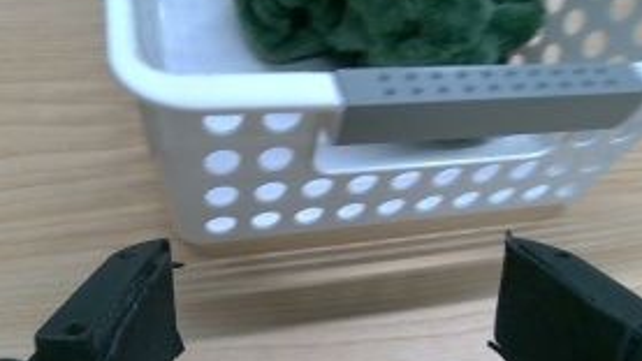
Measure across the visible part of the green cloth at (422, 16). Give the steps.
Physical span ≈ 12.1 cm
Edge pixels: (239, 16), (543, 16)
Apparent span = 543 - 239 = 304 px
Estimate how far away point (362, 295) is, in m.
0.169
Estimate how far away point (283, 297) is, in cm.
16.5
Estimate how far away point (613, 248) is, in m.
0.192
